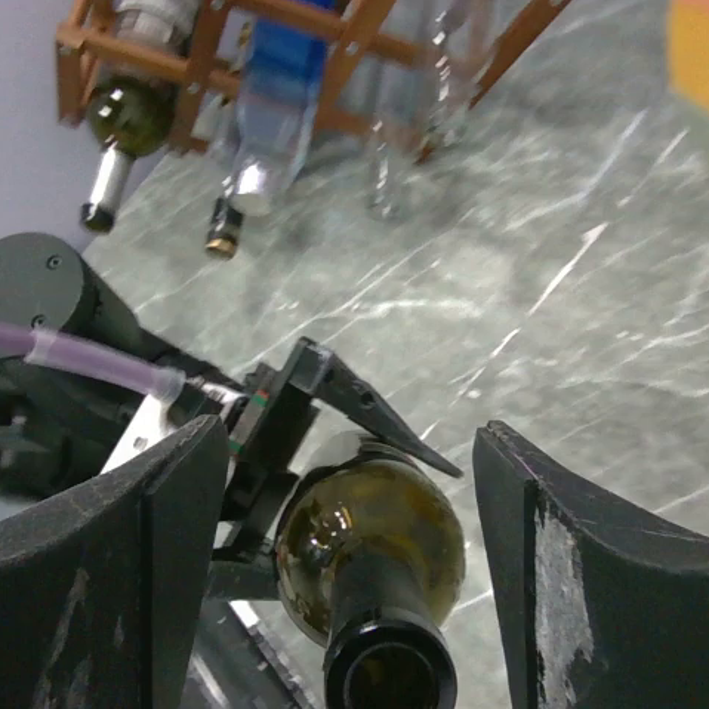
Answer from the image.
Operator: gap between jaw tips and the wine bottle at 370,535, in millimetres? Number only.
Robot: 84
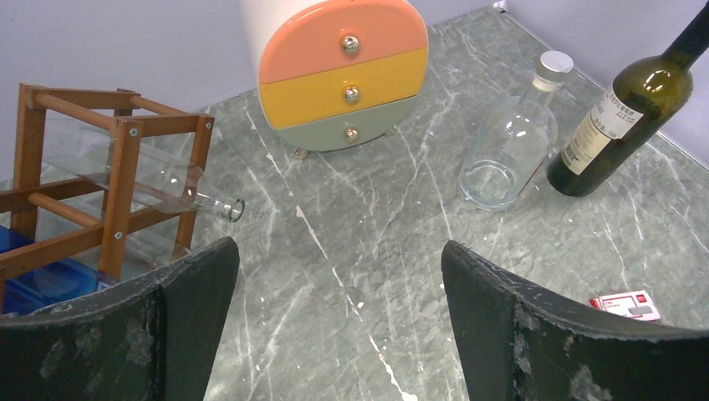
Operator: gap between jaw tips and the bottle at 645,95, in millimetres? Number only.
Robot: 429
